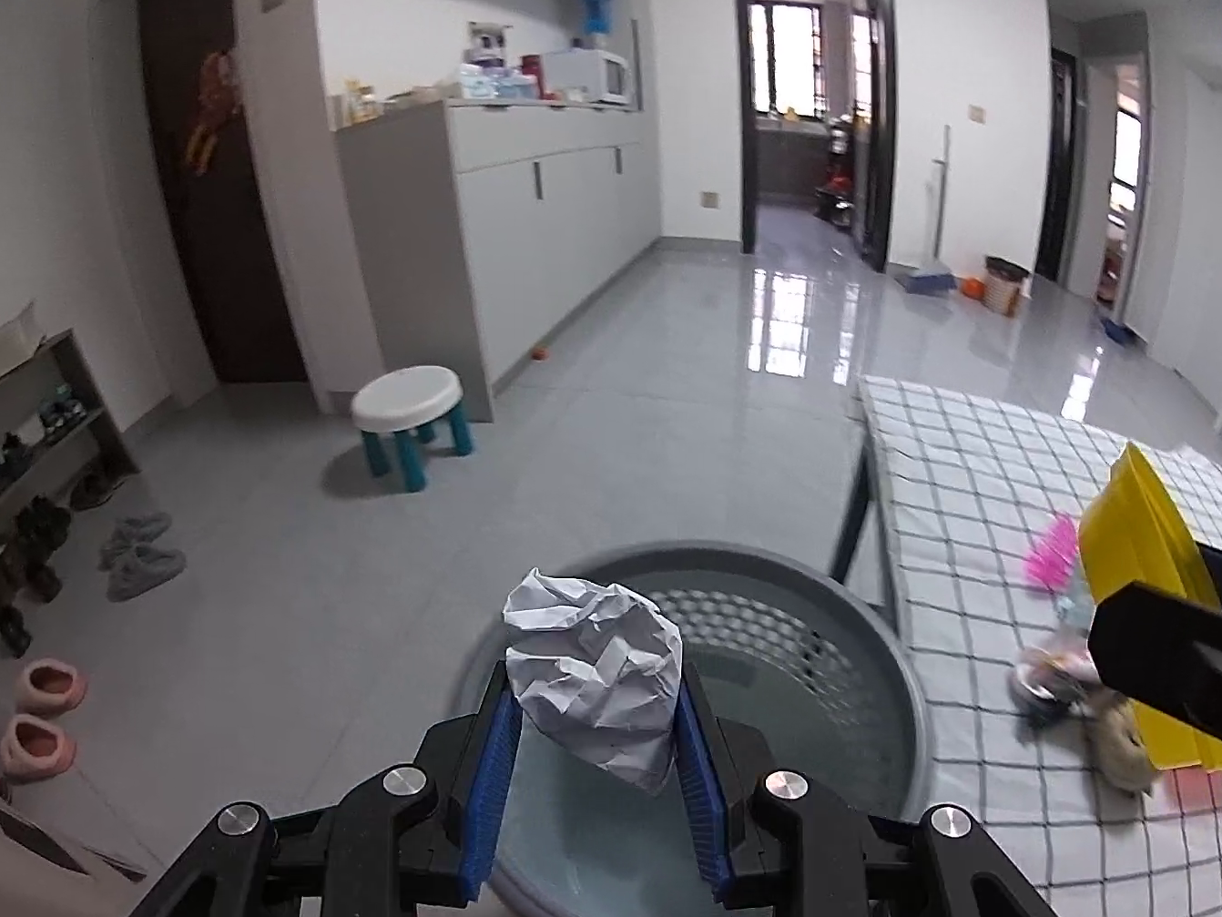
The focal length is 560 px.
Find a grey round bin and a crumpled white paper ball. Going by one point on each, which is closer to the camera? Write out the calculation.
Grey round bin: at (887, 657), depth ≈ 28.7 cm
Crumpled white paper ball: at (595, 670), depth ≈ 10.6 cm
Depths: 10.6 < 28.7
Closer: crumpled white paper ball
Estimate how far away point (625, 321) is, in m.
1.952
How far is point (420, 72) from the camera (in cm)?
113.3
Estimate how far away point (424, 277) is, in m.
1.207
